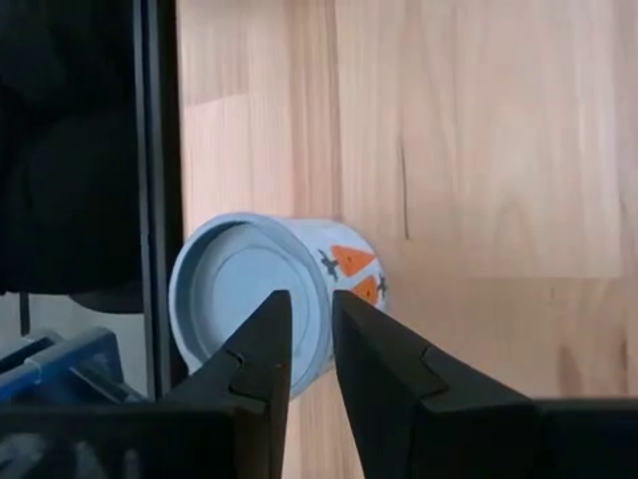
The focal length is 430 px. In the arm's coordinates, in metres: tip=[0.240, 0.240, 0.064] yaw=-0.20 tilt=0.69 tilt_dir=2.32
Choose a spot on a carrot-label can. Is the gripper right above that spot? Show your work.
Carrot-label can: pixel (234, 278)
Spot straight below the gripper: (408, 289)
Offset right in the picture ≈ -0.042 m
Offset up in the picture ≈ 0.007 m
Picture right, in the arm's axes = (cos(yaw), sin(yaw)) = (cos(-0.20), sin(-0.20)) = (0.980, -0.199)
Picture up, in the arm's axes = (-sin(yaw), cos(yaw)) = (0.199, 0.980)
Move = offset right * picture right + offset up * picture up = -0.042 * (0.980, -0.199) + 0.007 * (0.199, 0.980) = (-0.040, 0.015) m
New position = tip + move = (0.240, 0.240) + (-0.040, 0.015) = (0.200, 0.255) m
Distance to move = sqrt((-0.040)^2 + 0.015^2) = 0.043 m
Lined up (within 0.02 m)? 0.043 >= 0.02, so no
